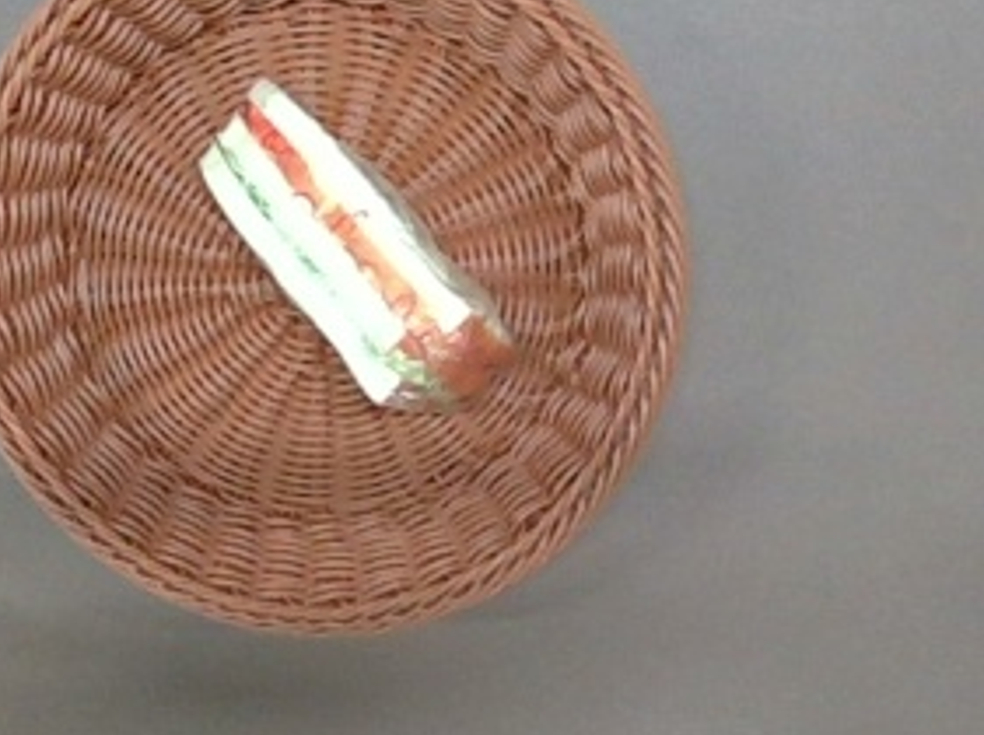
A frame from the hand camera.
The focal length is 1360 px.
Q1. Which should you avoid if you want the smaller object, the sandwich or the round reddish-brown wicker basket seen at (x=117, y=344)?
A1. the round reddish-brown wicker basket

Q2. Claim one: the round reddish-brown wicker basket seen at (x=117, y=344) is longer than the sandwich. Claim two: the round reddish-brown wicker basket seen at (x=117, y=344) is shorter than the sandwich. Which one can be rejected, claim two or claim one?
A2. claim two

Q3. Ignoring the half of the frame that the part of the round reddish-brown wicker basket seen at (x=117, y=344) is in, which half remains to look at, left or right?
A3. right

